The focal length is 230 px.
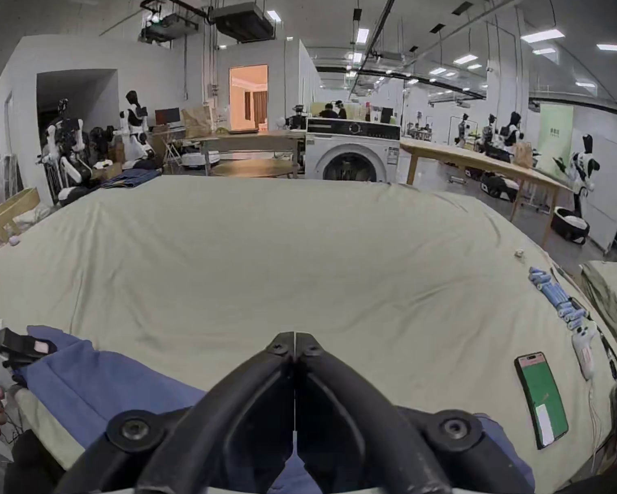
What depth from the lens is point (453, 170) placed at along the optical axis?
15.599ft

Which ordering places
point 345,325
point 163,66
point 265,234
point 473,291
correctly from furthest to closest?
point 163,66, point 265,234, point 473,291, point 345,325

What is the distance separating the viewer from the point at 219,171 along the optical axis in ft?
5.668

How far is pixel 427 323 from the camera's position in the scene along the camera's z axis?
1.058ft

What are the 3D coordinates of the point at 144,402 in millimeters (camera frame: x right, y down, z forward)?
(-181, 182, 180)

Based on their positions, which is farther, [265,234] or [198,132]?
[198,132]

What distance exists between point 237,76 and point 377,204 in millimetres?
6808

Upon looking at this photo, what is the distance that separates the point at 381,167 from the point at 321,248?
105.7cm

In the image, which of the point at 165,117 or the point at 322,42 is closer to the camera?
the point at 165,117

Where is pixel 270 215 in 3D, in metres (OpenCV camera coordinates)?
(-0.107, -0.088, 0.637)

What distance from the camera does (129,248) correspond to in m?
0.444

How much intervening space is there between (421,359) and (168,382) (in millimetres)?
321

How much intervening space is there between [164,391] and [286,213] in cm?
53.6

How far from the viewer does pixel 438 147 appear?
136.6 centimetres

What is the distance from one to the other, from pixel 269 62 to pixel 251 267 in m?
6.462

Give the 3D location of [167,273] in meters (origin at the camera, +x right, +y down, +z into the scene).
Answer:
(-0.271, 0.054, 0.392)

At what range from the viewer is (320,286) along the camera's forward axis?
394 mm

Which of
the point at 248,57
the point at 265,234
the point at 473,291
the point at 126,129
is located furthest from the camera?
the point at 248,57

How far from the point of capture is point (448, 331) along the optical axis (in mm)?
306

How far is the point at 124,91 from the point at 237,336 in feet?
18.308

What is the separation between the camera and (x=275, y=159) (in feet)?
6.929

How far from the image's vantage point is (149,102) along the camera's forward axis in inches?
145.09

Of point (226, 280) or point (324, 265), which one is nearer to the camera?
point (226, 280)
